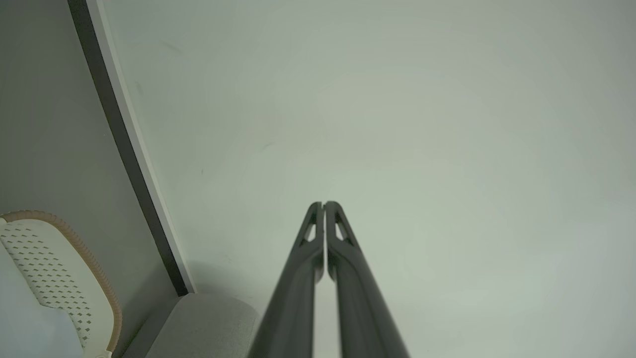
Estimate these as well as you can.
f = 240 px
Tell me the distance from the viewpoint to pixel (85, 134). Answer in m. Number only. 0.489
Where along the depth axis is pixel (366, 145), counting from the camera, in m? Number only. 0.572
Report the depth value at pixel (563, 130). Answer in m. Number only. 0.536
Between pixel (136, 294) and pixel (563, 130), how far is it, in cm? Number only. 116.2
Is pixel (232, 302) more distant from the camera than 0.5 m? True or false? true
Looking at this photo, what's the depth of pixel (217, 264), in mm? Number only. 772
